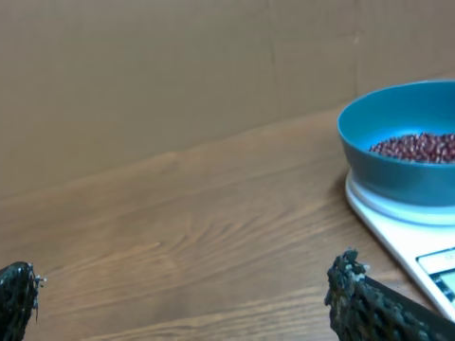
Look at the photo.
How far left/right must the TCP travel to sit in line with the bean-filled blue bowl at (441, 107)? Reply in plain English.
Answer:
Maybe 0.297 meters right.
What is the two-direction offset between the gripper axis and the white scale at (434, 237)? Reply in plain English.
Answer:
Move 0.230 meters right and 0.106 meters down.
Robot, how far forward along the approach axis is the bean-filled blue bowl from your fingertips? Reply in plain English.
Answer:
Approx. 0.282 meters.
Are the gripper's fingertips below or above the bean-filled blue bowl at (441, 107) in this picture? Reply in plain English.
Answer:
In the picture, the gripper's fingertips are below the bean-filled blue bowl at (441, 107).
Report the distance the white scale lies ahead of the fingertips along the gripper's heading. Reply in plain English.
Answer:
0.156 meters in the pointing direction.
